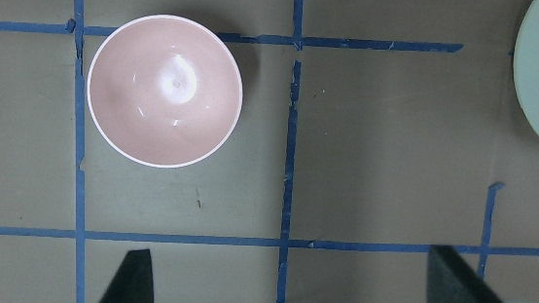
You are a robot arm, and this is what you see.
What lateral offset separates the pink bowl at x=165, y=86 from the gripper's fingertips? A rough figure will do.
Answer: Probably 11 centimeters left.
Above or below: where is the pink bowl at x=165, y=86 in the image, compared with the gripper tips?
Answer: The pink bowl at x=165, y=86 appears above the gripper tips in the image.
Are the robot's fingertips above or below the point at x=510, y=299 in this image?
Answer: The robot's fingertips appear above the point at x=510, y=299 in the image.
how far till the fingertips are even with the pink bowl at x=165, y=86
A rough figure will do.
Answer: That'd be 34 centimeters.
